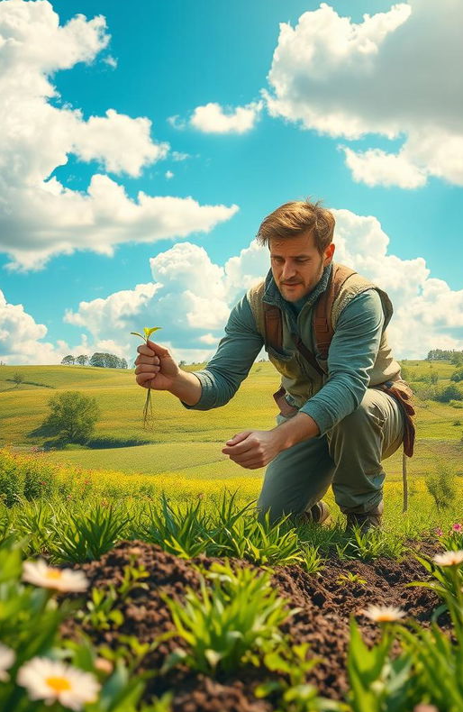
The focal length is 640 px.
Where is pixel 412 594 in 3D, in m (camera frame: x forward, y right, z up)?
(3.68, 1.02, -1.35)

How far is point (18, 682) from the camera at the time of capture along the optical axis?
1.54 m

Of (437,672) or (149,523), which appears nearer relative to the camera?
(437,672)

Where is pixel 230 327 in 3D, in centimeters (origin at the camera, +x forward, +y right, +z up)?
(532, -1, 24)

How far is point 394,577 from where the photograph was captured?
4214mm

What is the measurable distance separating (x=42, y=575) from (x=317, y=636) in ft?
3.90

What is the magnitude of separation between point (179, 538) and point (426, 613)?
53.6 inches

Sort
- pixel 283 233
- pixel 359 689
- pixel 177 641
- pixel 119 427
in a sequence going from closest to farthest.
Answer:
pixel 359 689 < pixel 177 641 < pixel 283 233 < pixel 119 427

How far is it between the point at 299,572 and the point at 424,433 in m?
18.5

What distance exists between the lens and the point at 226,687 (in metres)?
1.94

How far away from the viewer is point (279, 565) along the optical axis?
11.5ft

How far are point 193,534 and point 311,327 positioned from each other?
206 cm

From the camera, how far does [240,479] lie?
16.9 metres

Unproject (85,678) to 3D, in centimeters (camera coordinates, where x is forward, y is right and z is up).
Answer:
(140, -32, -70)

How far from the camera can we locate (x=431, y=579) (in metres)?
4.16

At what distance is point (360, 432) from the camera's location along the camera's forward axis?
4.87m

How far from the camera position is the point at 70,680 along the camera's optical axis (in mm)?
1373

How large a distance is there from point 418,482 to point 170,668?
49.9 feet

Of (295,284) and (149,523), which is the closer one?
(149,523)

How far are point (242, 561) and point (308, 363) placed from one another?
92.1 inches

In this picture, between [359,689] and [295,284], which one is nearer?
[359,689]

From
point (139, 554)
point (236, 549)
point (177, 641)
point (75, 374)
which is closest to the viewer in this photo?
point (177, 641)

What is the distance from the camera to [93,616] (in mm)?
2171
